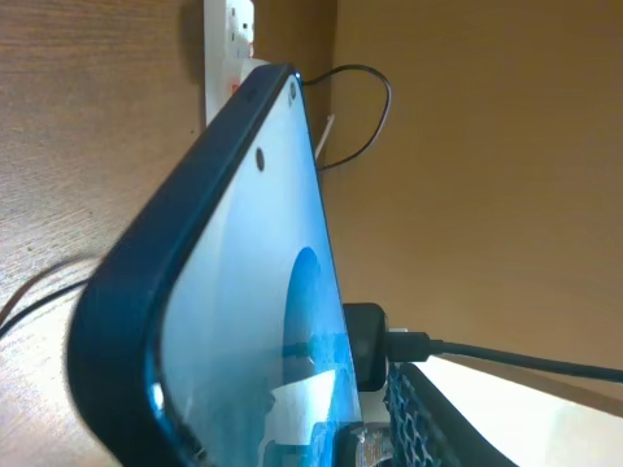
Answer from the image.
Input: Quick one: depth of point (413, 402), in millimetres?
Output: 81 millimetres.
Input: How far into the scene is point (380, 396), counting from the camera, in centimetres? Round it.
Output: 20 centimetres.
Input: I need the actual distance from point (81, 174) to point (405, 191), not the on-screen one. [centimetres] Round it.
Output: 61 centimetres.
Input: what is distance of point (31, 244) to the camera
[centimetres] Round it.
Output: 29 centimetres.
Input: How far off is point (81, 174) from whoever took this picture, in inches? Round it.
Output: 13 inches.
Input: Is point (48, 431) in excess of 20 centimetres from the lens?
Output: Yes.
